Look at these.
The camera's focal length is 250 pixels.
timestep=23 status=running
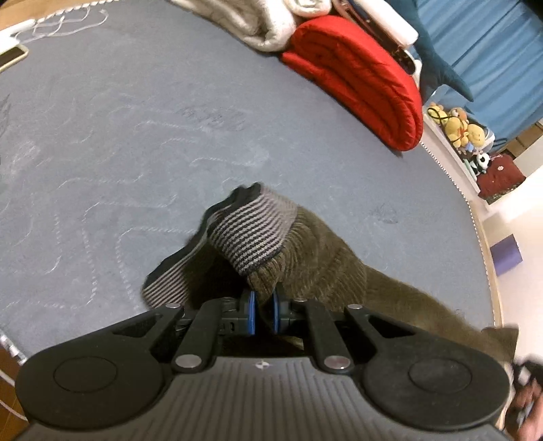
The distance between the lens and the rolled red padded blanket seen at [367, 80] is 68 centimetres.
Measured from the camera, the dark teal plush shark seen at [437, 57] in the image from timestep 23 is 64 centimetres away.
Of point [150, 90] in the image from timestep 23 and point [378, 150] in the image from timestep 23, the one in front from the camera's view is point [150, 90] in the image from timestep 23.
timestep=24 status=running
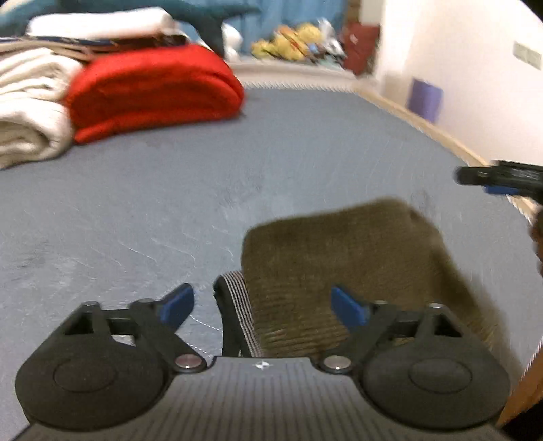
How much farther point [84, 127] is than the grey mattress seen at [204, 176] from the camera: 10 centimetres.
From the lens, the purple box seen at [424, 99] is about 101 centimetres away.
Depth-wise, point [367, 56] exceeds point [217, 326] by 92 centimetres.
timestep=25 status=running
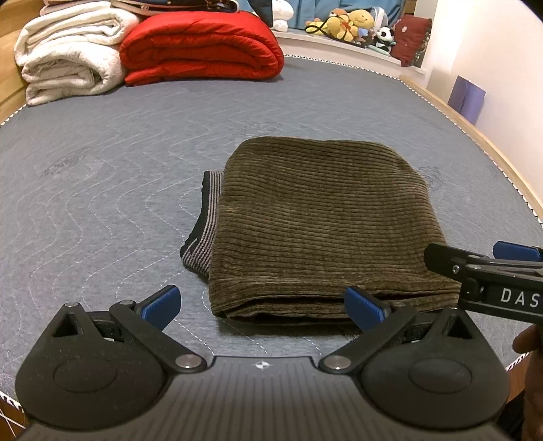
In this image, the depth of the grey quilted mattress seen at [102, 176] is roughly 34 centimetres.
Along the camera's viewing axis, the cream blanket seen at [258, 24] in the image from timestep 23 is 64 centimetres out.
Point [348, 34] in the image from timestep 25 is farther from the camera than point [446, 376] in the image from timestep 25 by 109 centimetres.
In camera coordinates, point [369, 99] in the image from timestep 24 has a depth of 104 centimetres.
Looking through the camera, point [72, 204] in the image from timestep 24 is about 32 centimetres away.
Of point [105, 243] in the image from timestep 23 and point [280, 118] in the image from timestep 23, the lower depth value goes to point [105, 243] in the image from timestep 23.
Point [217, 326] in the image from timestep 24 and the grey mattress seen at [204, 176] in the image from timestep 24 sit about 26 centimetres from each other.
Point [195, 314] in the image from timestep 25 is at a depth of 21 centimetres.
